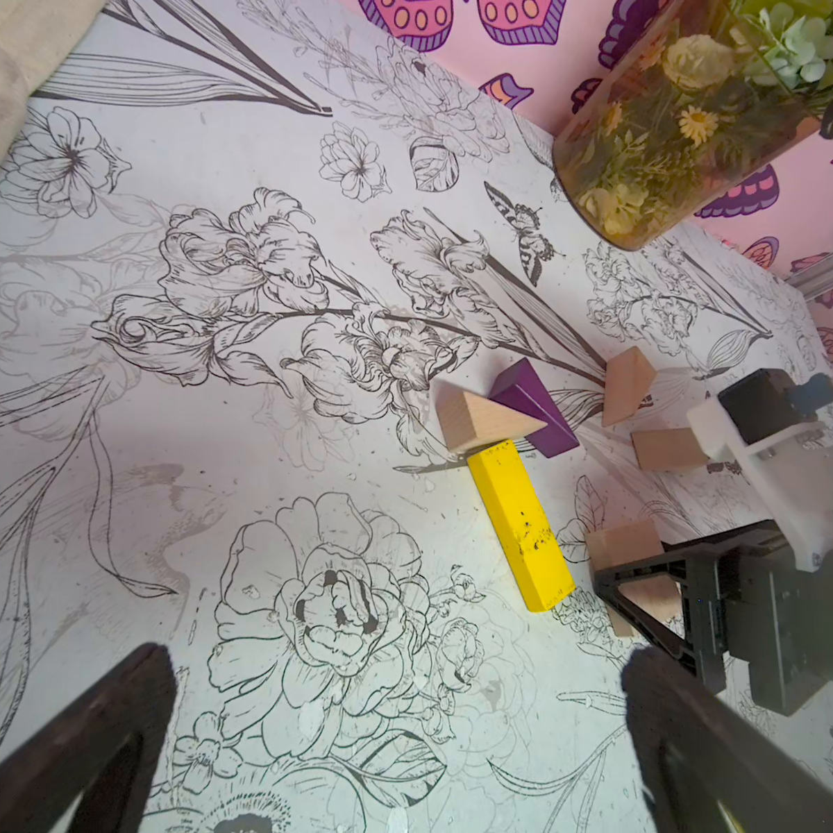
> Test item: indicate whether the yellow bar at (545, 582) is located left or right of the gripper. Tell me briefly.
Right, as far as I can tell.
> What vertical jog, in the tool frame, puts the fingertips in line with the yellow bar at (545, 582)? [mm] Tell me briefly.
The gripper should go 115mm down.
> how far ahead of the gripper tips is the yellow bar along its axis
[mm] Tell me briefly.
133mm.
